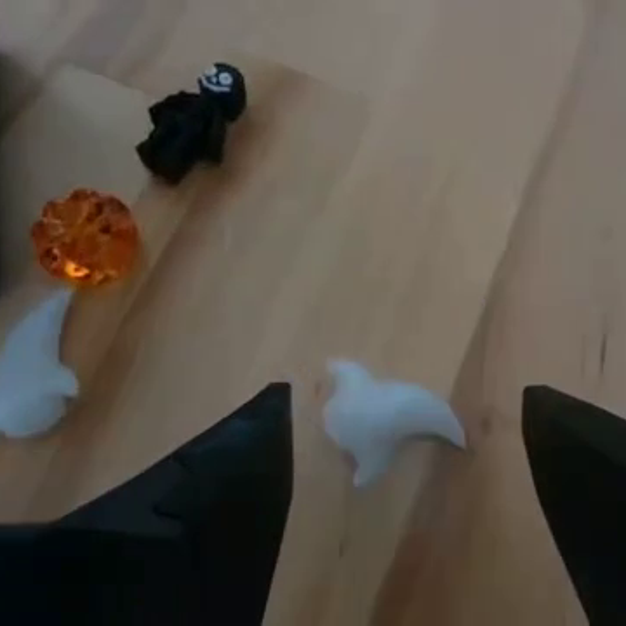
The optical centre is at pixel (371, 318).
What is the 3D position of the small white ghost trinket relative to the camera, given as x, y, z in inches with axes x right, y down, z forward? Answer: (0.2, 0.9, 5.1)
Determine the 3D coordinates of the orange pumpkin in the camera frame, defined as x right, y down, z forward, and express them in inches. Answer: (-2.7, -0.7, 5.2)
